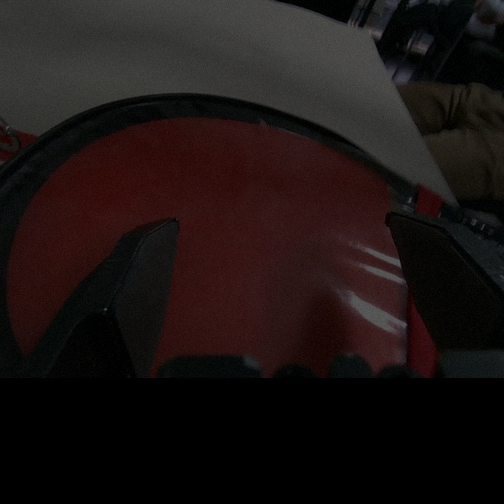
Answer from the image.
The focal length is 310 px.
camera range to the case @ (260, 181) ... 15.3 cm
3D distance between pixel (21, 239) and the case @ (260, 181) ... 9.7 cm
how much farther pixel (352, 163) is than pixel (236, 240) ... 5.3 cm
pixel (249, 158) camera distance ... 16.2 cm
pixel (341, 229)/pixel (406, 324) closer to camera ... pixel (406, 324)
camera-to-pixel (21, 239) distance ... 9.6 cm
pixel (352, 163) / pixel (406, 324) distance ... 9.0 cm
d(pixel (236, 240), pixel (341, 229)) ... 4.7 cm
